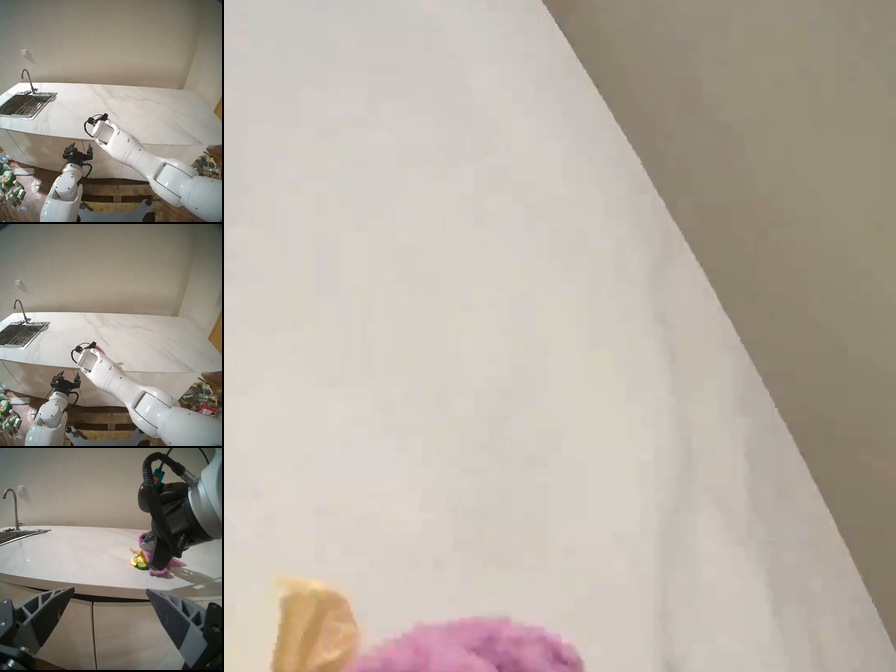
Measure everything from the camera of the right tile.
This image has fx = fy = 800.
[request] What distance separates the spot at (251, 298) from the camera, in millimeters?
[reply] 204 mm
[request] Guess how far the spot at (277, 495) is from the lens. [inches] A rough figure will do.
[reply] 7 in
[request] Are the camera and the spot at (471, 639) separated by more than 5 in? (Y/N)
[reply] N
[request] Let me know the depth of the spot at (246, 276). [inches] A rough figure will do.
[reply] 8 in
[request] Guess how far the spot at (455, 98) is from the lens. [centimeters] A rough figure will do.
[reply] 44 cm
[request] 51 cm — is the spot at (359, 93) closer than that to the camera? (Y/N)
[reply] Y
